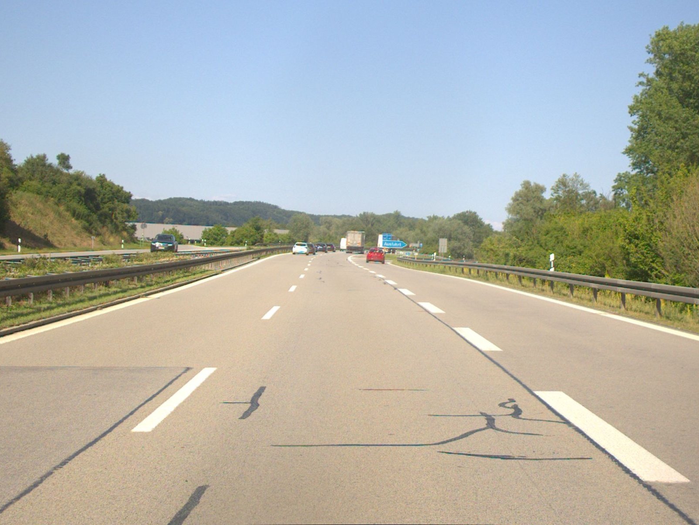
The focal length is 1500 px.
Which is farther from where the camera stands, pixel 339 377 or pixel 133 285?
pixel 133 285

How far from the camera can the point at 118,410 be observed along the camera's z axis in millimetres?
13556

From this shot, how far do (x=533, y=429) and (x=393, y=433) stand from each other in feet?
4.18

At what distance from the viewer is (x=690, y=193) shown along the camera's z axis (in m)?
74.3

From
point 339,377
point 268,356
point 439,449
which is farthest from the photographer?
point 268,356

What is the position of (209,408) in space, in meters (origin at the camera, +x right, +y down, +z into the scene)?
(-1.29, 1.33, 13.79)

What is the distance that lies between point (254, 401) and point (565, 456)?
172 inches

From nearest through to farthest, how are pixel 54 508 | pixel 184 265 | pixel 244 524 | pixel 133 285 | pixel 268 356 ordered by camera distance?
pixel 244 524, pixel 54 508, pixel 268 356, pixel 133 285, pixel 184 265

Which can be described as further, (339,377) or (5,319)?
(5,319)

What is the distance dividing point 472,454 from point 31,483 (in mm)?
3203

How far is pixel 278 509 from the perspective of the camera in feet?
28.5

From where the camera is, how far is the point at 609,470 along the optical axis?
1020 cm

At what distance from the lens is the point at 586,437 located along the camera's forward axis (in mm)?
11974

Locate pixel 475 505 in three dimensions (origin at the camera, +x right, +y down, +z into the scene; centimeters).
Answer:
(74, 141, 878)

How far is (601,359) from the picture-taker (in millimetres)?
19901

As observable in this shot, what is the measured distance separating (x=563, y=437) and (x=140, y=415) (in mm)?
3803

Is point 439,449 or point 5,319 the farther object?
point 5,319

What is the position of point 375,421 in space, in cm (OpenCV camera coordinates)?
(22, 135, 1283)

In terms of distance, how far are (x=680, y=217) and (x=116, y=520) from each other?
221 feet

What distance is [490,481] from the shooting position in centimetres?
976

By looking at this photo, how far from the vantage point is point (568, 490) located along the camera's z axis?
941 centimetres

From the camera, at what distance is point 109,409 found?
13.7 m

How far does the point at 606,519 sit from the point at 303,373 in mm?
9327
